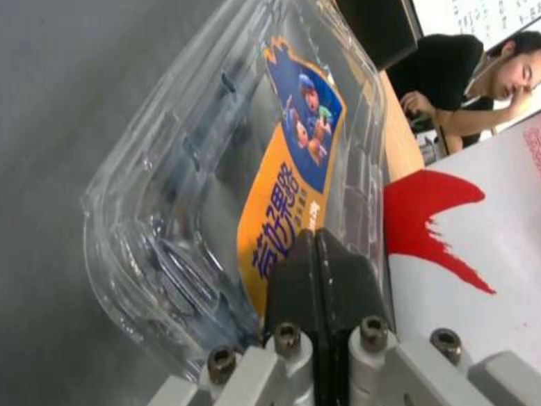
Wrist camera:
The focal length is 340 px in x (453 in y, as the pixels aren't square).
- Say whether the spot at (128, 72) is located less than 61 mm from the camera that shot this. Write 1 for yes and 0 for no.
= 0
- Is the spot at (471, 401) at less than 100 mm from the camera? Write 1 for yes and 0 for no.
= 1
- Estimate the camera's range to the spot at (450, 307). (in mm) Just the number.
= 263
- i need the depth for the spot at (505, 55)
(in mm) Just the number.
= 1474
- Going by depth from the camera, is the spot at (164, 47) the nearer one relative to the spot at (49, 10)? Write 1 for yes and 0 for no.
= 0
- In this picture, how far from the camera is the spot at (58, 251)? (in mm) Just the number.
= 92
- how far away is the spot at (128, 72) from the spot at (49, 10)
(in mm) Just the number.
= 27
